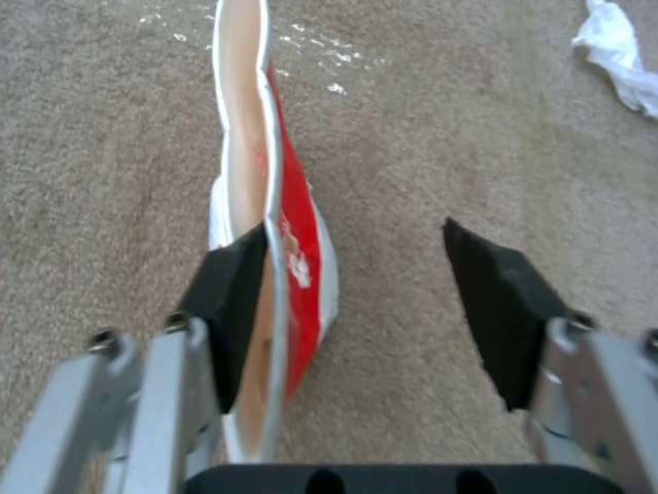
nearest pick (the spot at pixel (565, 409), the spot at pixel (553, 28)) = spot at pixel (565, 409)
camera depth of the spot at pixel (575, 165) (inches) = 12.0
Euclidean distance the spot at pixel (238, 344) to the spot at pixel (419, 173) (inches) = 7.9
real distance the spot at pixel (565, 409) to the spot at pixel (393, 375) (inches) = 5.4
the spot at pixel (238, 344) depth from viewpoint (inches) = 3.5
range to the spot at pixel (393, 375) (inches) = 8.2
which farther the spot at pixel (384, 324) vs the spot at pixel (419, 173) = spot at pixel (419, 173)
